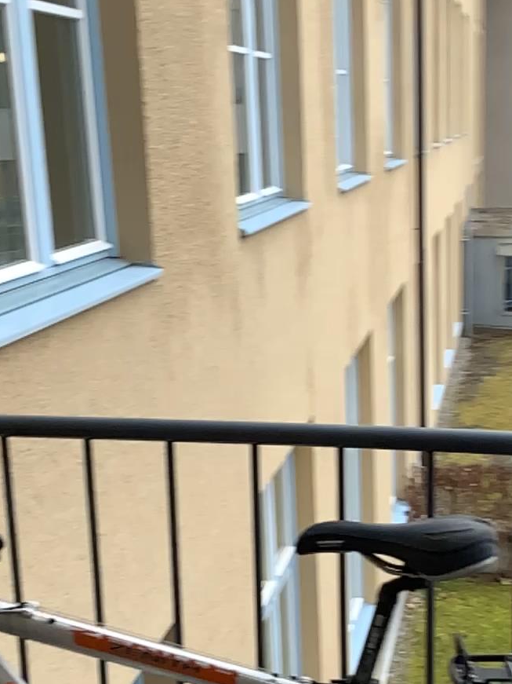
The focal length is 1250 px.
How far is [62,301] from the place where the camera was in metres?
3.68

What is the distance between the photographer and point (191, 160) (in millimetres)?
4944

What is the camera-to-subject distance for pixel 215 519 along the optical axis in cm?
182

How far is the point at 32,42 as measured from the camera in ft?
13.8

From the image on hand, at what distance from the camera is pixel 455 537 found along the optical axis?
62.6 inches

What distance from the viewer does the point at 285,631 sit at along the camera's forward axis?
5.89 ft

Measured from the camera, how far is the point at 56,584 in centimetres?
358

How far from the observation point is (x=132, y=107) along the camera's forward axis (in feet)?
15.0
